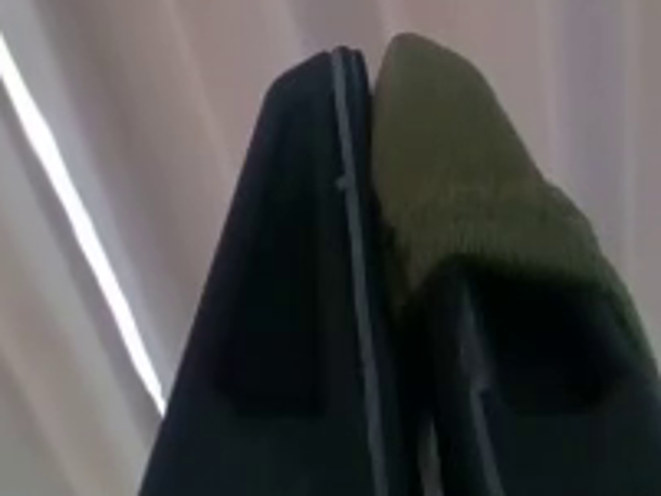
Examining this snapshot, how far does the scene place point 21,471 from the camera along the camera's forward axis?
3.446 feet

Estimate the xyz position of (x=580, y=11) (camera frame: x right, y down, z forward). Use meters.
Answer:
(0.185, -0.178, 0.794)

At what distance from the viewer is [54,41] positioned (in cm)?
70.2

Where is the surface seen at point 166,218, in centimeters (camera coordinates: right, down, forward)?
(-13.2, -2.5, 85.1)

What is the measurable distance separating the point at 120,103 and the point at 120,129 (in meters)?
0.022

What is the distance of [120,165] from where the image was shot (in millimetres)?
793

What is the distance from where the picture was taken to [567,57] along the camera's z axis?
2.662ft

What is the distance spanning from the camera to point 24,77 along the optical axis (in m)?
0.709

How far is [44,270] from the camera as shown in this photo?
83.8 centimetres

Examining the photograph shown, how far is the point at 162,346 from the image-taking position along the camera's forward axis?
0.936m

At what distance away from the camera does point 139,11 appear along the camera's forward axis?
0.726 meters

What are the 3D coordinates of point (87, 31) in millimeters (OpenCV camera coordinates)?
(-167, -149, 713)

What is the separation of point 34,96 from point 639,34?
0.468m

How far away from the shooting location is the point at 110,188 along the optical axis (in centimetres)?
80.1
